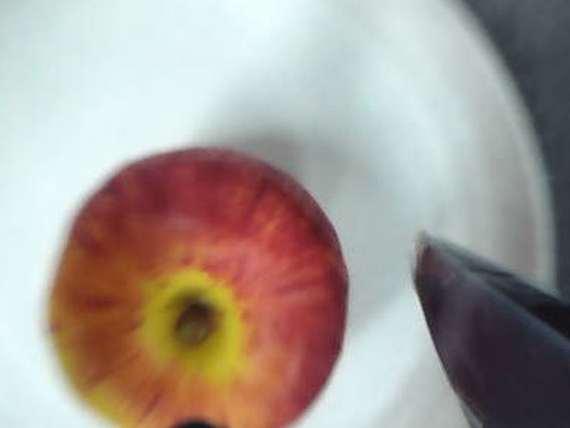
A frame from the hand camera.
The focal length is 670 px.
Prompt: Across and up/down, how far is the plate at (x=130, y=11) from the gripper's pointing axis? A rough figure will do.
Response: 2 cm left, 3 cm up

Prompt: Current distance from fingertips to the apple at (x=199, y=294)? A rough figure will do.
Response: approximately 1 cm

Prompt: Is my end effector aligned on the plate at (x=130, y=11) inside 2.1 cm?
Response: no

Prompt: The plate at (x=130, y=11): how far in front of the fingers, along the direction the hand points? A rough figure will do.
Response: approximately 9 cm

